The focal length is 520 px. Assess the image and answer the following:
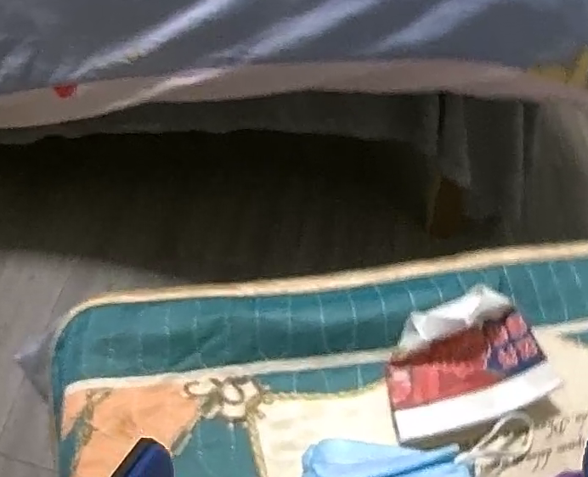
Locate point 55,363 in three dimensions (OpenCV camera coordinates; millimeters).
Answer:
(-161, 77, 316)

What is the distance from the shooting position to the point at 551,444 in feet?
0.833

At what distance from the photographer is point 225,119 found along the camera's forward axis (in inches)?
23.41

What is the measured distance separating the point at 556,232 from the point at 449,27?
0.413 metres

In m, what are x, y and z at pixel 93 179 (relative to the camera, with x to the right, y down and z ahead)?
(-0.320, -0.098, 0.786)

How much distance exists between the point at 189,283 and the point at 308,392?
381 millimetres

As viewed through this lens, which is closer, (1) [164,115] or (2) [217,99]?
(2) [217,99]

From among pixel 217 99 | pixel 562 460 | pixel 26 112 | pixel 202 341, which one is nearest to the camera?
pixel 562 460

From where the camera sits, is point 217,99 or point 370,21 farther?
point 217,99

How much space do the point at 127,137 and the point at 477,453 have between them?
784mm

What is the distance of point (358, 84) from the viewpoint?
0.477 metres

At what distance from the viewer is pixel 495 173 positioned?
577 millimetres

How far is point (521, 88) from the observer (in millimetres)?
417

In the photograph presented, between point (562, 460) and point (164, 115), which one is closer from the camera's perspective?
point (562, 460)

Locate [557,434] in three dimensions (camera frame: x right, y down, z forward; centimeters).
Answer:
(15.0, 11.2, 25.7)

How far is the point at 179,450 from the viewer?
0.868ft

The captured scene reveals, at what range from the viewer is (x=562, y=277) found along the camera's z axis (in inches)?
13.17

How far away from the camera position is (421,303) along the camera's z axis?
0.315 m

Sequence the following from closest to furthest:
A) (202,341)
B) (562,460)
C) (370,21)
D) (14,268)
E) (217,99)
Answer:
(562,460)
(202,341)
(370,21)
(217,99)
(14,268)

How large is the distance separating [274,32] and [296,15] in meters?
0.026

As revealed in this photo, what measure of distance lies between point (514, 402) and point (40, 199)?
0.748 m

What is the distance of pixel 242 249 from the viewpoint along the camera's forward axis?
67.5cm

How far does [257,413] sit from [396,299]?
11.1 cm
